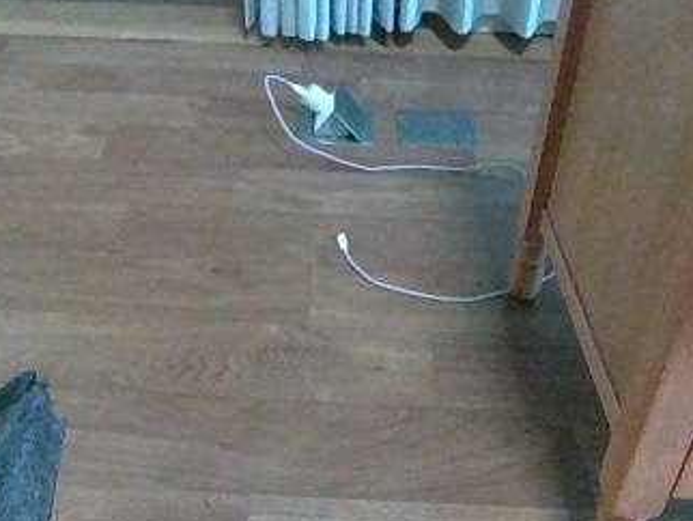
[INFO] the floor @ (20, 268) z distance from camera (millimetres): 1013
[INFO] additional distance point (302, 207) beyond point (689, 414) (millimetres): 573
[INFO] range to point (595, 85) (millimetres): 755
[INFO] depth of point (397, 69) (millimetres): 1548
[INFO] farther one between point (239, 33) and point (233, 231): point (239, 33)
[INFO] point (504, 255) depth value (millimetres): 1088
